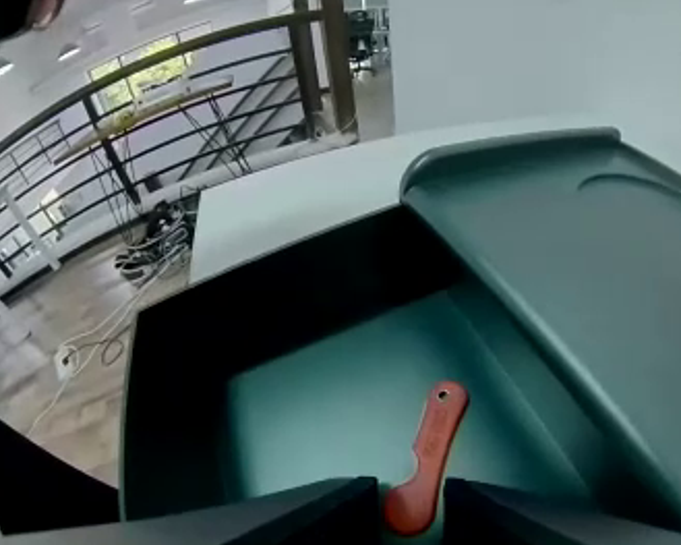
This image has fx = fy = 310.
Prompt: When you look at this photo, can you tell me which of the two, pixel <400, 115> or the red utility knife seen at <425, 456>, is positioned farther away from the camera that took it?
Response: Pixel <400, 115>

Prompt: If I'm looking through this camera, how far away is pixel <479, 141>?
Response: About 12.2 centimeters

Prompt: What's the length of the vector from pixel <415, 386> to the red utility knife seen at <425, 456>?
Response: About 3.1 centimeters

